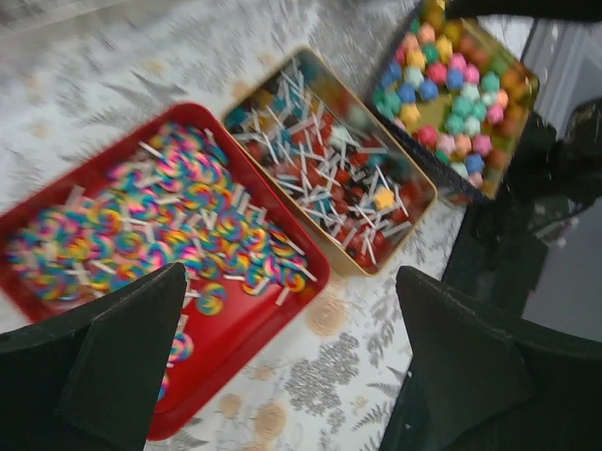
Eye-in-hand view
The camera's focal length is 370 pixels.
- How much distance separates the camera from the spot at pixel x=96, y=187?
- about 28.6 cm
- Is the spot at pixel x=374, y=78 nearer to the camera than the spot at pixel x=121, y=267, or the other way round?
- the spot at pixel x=121, y=267
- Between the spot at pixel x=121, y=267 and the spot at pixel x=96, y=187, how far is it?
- about 6.5 cm
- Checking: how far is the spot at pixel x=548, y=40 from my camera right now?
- about 50.8 cm
